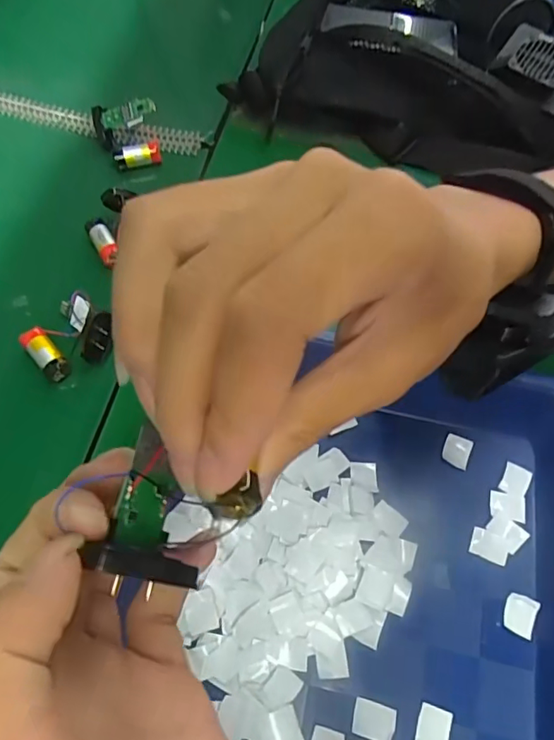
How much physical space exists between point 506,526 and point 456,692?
90 mm

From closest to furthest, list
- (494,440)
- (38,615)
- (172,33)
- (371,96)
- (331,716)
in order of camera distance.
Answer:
(38,615) → (331,716) → (494,440) → (371,96) → (172,33)

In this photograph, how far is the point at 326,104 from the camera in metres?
0.418

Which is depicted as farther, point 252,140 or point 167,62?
point 167,62

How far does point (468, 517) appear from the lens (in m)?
0.286

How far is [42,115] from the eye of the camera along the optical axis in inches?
17.13

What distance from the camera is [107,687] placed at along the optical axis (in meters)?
0.133

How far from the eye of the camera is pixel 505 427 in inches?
12.04

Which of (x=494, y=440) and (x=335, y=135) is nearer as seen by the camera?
(x=494, y=440)

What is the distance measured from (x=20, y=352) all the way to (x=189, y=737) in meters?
0.260

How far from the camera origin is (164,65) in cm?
89.3

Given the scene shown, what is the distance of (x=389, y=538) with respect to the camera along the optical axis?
0.276m

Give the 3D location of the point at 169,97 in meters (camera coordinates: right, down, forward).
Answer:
(-0.188, -0.476, 0.895)

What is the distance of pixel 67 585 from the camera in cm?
10.7

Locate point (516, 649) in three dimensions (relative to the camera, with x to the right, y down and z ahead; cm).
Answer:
(12.2, 14.2, 25.6)

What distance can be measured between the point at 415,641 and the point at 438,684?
0.020 meters

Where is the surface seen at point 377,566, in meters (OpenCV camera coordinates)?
(0.053, 0.104, 0.267)

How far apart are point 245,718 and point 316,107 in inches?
16.71

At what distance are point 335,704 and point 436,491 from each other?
0.123 m

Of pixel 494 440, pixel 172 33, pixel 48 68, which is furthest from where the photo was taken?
pixel 172 33

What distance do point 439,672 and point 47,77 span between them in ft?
2.975

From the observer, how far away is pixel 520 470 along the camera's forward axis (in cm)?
30.0
